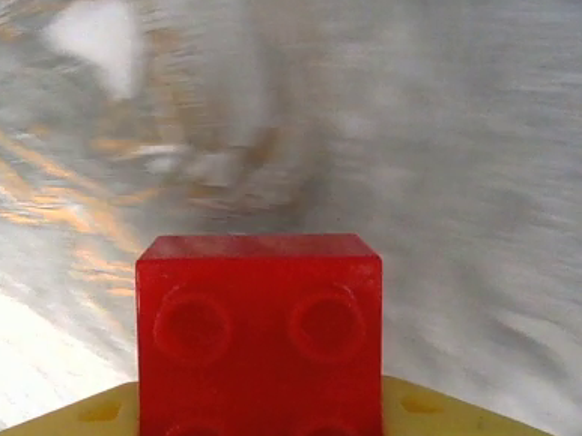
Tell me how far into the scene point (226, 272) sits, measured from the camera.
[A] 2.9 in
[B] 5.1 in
[A]
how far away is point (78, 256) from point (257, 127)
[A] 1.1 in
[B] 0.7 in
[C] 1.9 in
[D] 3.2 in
[C]
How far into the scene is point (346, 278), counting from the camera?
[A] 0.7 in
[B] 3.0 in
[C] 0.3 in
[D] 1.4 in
[B]
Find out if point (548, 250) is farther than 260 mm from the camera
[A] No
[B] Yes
[A]
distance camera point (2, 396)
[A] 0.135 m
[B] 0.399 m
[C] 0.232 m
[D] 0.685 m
[A]
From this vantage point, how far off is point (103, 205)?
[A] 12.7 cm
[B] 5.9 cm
[A]
